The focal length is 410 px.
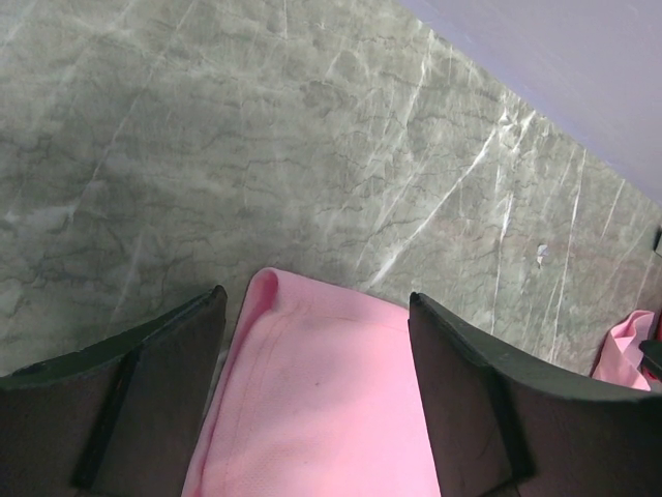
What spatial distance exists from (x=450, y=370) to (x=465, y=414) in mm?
12

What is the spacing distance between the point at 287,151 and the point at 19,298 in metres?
0.10

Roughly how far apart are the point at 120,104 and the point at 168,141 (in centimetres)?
1.7

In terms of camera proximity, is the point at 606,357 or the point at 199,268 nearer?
the point at 199,268

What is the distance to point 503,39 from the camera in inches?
8.16

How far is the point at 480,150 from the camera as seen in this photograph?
234 millimetres

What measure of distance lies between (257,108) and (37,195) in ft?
0.25

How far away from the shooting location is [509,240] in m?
0.27

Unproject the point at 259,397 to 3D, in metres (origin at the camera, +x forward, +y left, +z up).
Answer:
(0.171, 0.030, -0.062)

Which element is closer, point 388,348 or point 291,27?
point 291,27

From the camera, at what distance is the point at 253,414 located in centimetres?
17.0

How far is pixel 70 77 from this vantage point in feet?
0.38

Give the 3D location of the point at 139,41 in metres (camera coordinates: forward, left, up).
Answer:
(0.124, 0.059, 0.065)

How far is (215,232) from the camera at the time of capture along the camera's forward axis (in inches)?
5.85

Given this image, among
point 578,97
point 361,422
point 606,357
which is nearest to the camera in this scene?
point 361,422

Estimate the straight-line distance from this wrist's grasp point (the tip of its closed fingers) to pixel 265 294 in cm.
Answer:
2.4

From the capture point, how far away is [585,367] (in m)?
0.39

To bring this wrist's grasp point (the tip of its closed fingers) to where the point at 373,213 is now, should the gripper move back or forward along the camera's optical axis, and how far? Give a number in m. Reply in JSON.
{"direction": "forward", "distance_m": 0.043}

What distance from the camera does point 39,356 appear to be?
0.12m

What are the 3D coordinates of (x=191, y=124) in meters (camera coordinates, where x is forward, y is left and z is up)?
(0.137, 0.047, 0.043)

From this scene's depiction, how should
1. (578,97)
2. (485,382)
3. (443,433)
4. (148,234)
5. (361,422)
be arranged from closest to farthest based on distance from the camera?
(485,382), (443,433), (148,234), (361,422), (578,97)

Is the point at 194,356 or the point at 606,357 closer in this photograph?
the point at 194,356

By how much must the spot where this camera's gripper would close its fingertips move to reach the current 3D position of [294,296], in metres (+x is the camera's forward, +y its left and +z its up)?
(0.020, 0.009, -0.001)

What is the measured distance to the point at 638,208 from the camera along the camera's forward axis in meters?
0.40

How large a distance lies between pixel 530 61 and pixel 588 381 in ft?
0.68

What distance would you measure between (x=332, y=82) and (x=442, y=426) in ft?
0.44

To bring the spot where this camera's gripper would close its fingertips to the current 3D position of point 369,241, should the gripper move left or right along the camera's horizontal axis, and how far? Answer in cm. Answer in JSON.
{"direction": "right", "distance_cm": 2.5}
